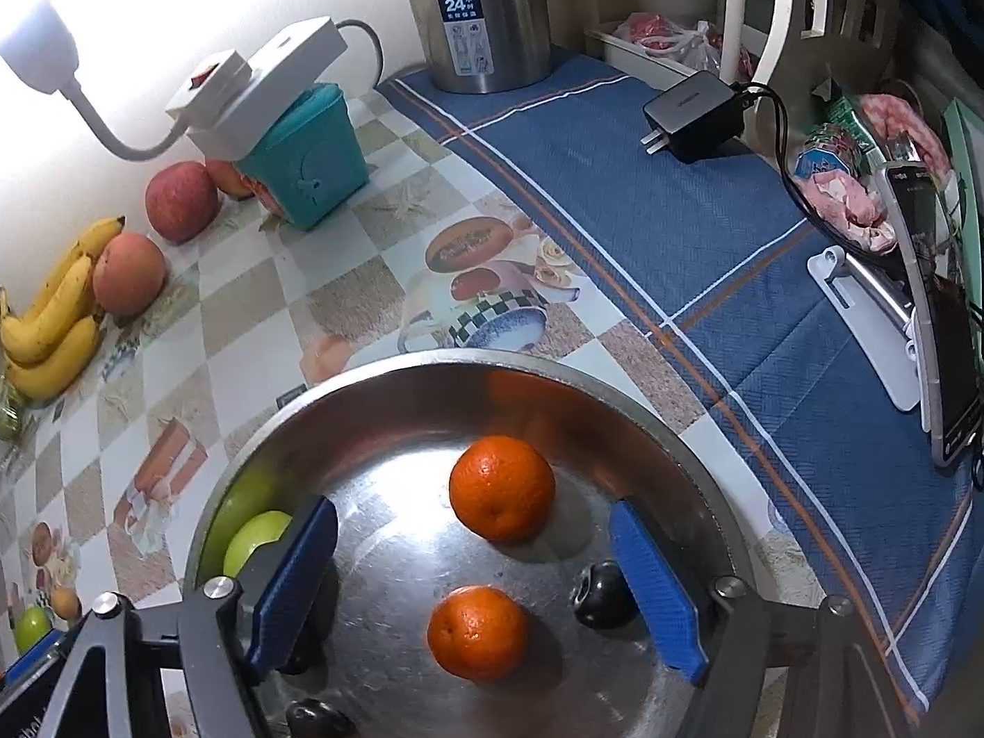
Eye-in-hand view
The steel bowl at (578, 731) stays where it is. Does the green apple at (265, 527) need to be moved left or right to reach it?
right
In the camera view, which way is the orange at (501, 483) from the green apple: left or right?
right
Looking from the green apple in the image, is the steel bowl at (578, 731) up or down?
down
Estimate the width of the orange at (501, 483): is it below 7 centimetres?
yes
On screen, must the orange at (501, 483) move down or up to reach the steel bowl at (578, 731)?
down
